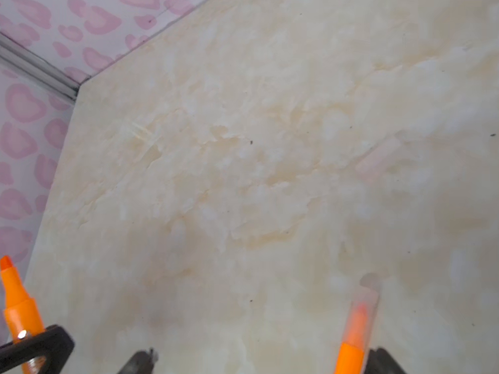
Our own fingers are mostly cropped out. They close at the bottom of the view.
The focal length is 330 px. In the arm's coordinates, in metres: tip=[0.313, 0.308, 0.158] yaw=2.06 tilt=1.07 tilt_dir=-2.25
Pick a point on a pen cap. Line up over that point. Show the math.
Pen cap: pixel (360, 321)
Spot straight below the gripper: (396, 364)
Error right in the picture ≈ -0.017 m
Error up in the picture ≈ 0.023 m
Picture right, in the arm's axes = (cos(yaw), sin(yaw)) = (cos(2.06), sin(2.06)) = (-0.470, 0.883)
Picture up, in the arm's axes = (-sin(yaw), cos(yaw)) = (-0.883, -0.470)
Move = error right * picture right + error up * picture up = -0.017 * (-0.470, 0.883) + 0.023 * (-0.883, -0.470) = (-0.012, -0.026) m
New position = tip + move = (0.313, 0.308) + (-0.012, -0.026) = (0.301, 0.282) m
Length of the move = sqrt((-0.012)^2 + (-0.026)^2) = 0.029 m
Lined up to begin with (within 0.02 m)? 0.029 >= 0.02, so no
